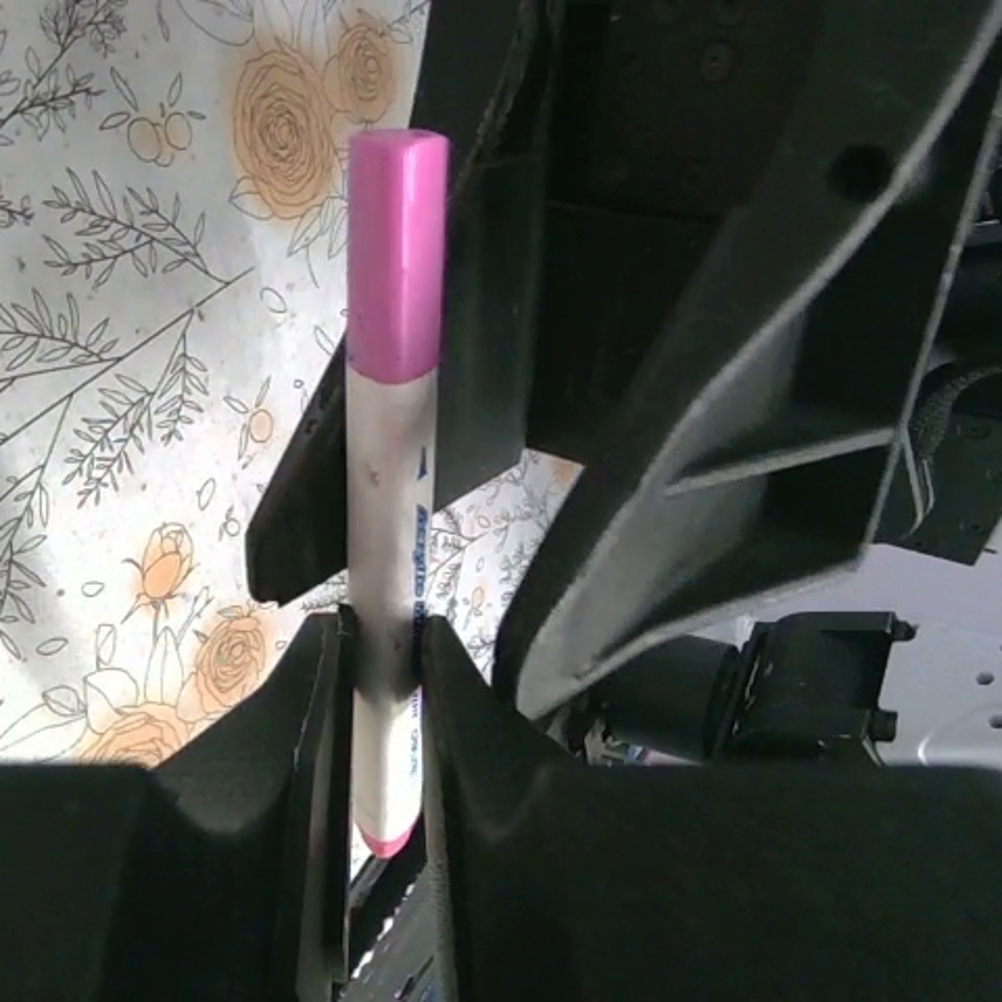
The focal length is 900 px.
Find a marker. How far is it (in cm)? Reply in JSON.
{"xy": [401, 155], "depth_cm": 10.6}
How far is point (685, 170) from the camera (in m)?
0.136
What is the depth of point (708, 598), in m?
0.141
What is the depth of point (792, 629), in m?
0.416
